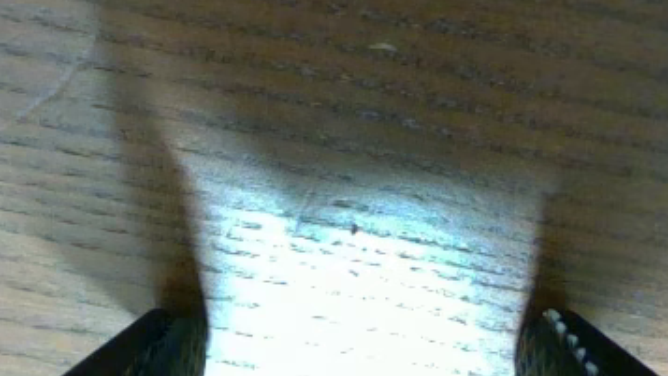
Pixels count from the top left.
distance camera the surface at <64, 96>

approximately 7.9cm

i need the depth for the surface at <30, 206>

approximately 8.9cm

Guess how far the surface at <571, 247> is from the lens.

approximately 8.8cm

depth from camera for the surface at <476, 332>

approximately 9.7cm

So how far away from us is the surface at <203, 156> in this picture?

approximately 8.3cm

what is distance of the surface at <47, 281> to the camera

approximately 9.6cm

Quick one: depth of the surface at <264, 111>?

approximately 7.9cm

